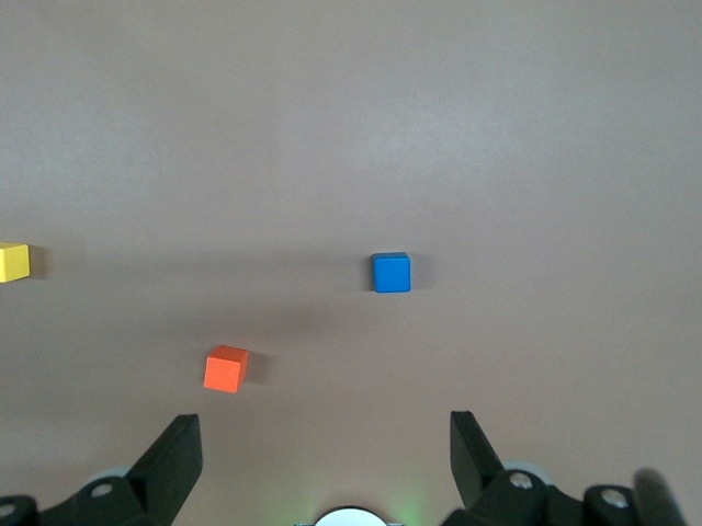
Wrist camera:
**Question:** Taking depth into account, what's the distance between the surface at (103, 59) and the surface at (264, 83)? (Unit: meters)
**Answer:** 0.230 meters

**Question:** Taking depth into account, what's the distance between the surface at (20, 89) and the surface at (103, 404)? (Unit: meters)
**Answer:** 0.493 meters

**Question:** Taking depth into account, what's the distance between the surface at (437, 478) and the surface at (343, 496)? (Unit: meters)
**Answer:** 0.159 meters

**Question:** Please report the distance between the lens and the surface at (437, 478). (Unit: meters)
**Answer:** 0.699 meters

**Question:** what depth is the surface at (264, 83) at
(Unit: meters)
**Answer:** 0.594 meters

**Question:** Range to the surface at (343, 496)? (Unit: meters)
**Answer:** 0.709 meters

